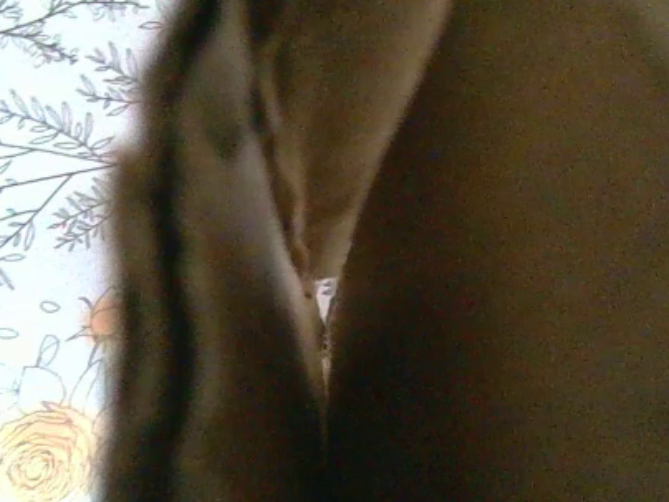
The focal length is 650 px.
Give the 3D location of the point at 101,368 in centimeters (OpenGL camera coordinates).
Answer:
(-8.2, -4.1, -22.5)

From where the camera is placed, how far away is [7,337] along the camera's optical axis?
20.5cm

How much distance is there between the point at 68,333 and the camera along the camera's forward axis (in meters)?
0.218

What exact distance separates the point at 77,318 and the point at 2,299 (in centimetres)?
2.5

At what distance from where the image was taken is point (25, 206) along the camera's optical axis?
206 millimetres

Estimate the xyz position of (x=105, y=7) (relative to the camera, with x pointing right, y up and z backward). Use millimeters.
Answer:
(-77, 82, -218)

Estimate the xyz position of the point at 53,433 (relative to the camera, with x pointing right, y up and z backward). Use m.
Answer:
(-0.096, -0.062, -0.216)

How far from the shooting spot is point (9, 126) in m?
0.202

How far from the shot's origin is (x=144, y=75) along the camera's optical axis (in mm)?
228

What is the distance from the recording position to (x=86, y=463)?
22.4cm

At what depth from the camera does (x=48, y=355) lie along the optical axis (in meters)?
0.214

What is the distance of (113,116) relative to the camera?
22.2cm

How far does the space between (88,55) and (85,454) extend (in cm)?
13.7

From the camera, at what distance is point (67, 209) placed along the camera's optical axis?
21.5 cm
